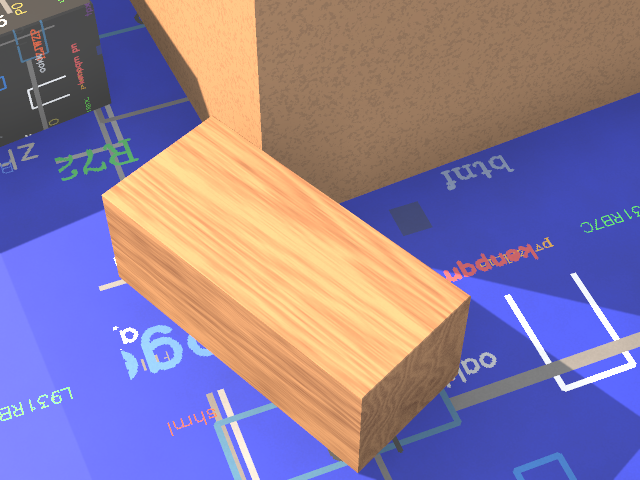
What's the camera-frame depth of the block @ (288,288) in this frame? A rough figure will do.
41 cm.
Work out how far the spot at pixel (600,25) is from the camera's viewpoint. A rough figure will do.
49 cm.
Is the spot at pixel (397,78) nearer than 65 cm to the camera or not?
Yes.
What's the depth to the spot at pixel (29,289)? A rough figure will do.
47 cm.
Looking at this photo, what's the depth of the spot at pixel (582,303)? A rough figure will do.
47 cm.
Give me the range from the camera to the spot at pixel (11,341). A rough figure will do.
46 cm.
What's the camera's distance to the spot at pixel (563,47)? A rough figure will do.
49 cm.
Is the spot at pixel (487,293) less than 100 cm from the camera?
Yes.
